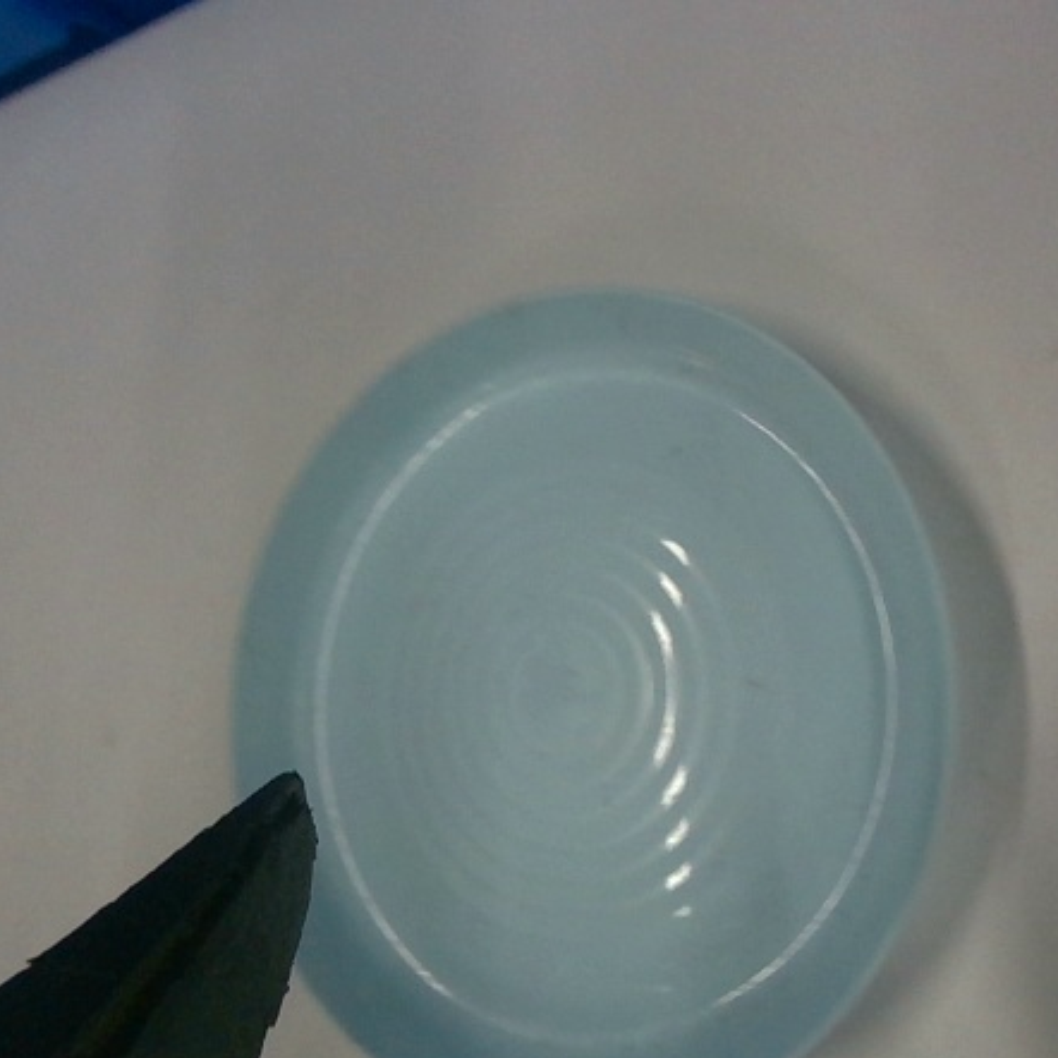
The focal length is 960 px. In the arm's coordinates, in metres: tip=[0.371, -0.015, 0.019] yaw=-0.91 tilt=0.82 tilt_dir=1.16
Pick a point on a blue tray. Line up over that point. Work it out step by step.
Blue tray: at (606, 695)
Spot straight below the gripper: (899, 793)
Offset right in the image ≈ -0.067 m
Offset up in the image ≈ 0.020 m
Image right, in the arm's axes = (cos(yaw), sin(yaw)) = (cos(-0.91), sin(-0.91)) = (0.614, -0.790)
Image up, in the arm's axes = (-sin(yaw), cos(yaw)) = (0.790, 0.614)
Move = offset right × image right + offset up × image up = -0.067 × (0.614, -0.790) + 0.020 × (0.790, 0.614) = (-0.025, 0.065) m
New position = tip + move = (0.371, -0.015) + (-0.025, 0.065) = (0.346, 0.050) m
Distance to move = √((-0.025)² + 0.065²) = 0.070 m
Lined up before moving (within 0.02 m)? 0.070 ≥ 0.02, so no
